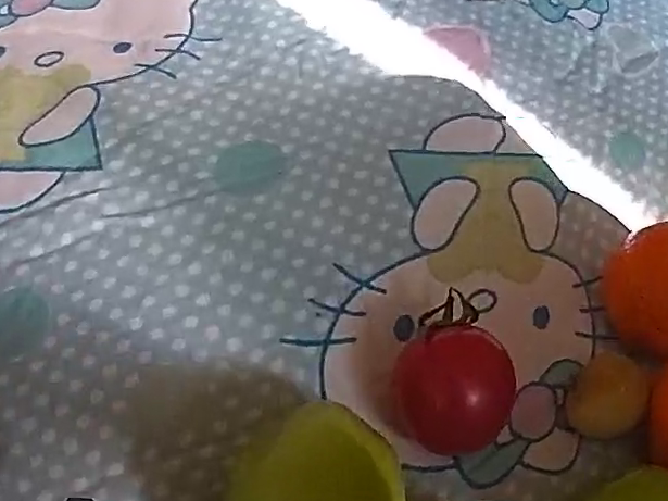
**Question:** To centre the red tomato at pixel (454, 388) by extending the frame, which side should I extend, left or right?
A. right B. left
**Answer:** A

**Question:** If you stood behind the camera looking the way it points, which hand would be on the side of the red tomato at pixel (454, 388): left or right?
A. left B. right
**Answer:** B

